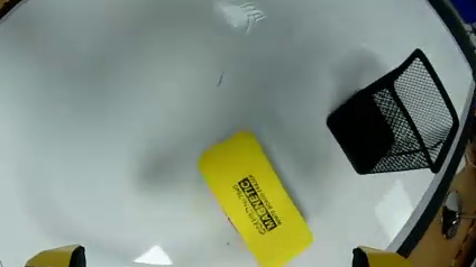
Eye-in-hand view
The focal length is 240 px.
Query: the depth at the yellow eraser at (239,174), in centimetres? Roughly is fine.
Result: Roughly 18 cm
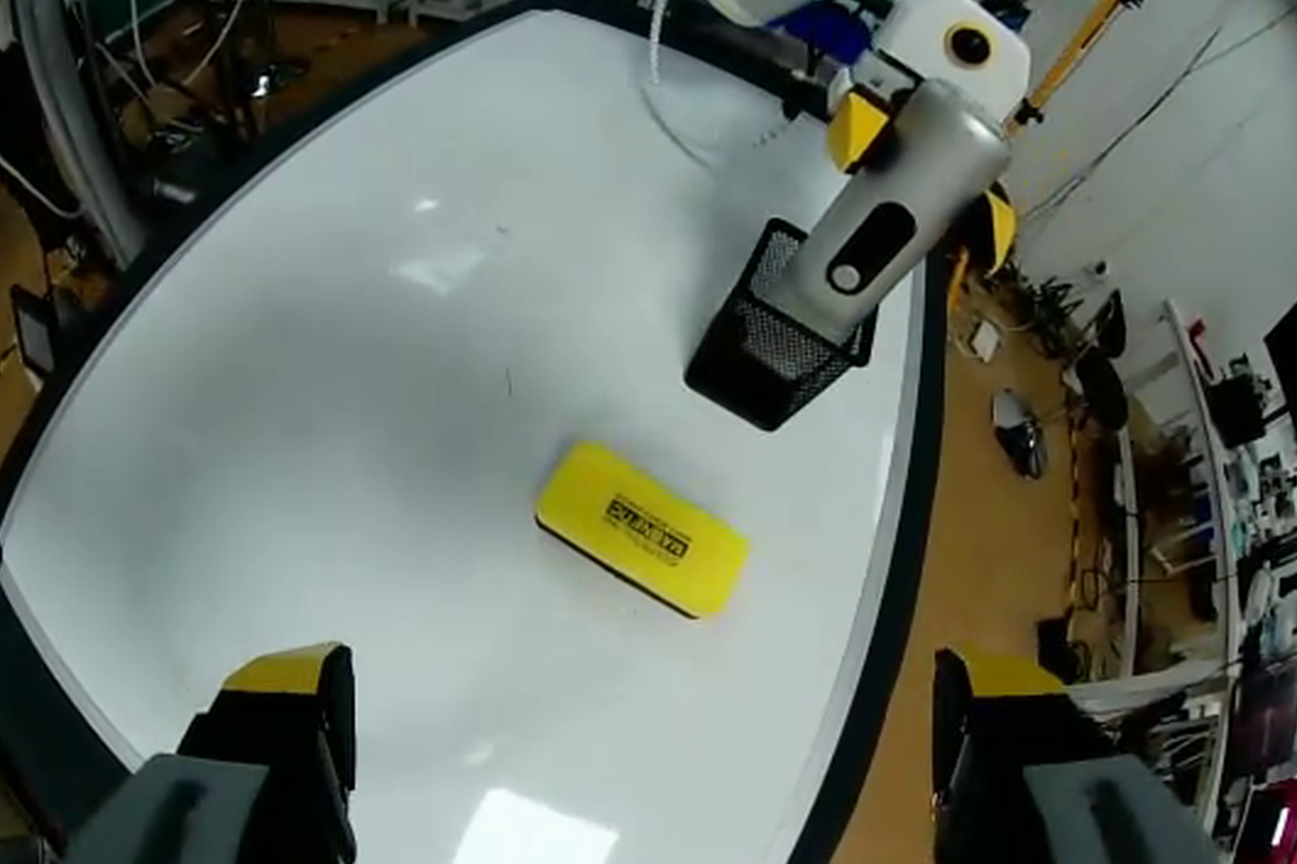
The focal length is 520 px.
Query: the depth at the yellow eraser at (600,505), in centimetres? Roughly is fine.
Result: Roughly 26 cm
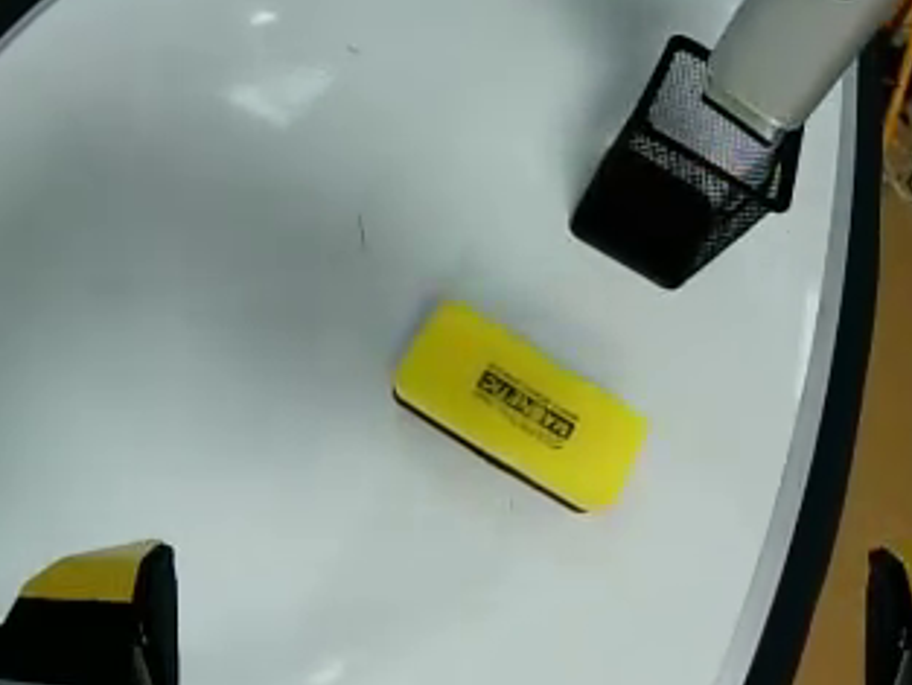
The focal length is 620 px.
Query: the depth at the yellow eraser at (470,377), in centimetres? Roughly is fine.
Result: Roughly 26 cm
